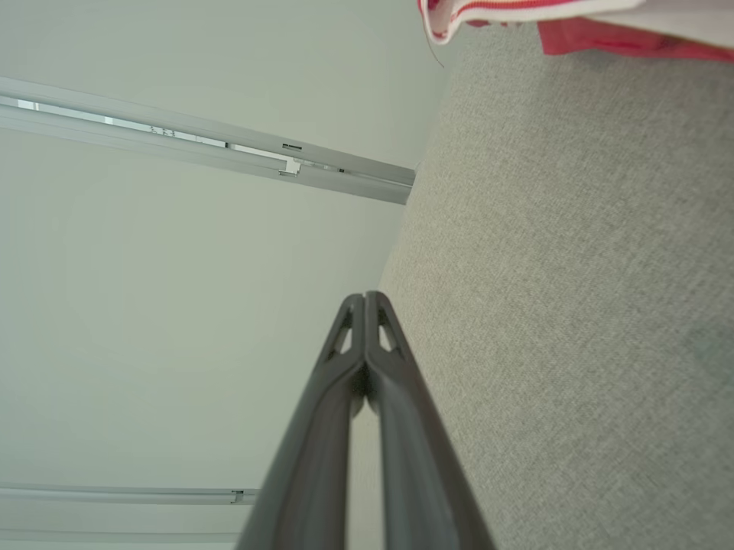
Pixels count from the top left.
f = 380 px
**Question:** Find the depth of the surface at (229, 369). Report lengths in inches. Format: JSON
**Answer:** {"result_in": 32.1}

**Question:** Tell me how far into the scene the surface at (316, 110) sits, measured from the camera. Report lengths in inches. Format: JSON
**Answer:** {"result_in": 23.3}

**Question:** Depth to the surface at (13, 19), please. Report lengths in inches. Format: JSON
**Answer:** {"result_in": 18.5}

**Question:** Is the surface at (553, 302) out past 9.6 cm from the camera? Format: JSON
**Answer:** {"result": true}

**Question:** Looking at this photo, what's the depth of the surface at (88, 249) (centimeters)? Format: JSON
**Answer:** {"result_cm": 63.8}

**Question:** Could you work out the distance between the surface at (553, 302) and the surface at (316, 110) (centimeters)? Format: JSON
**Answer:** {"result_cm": 52.6}

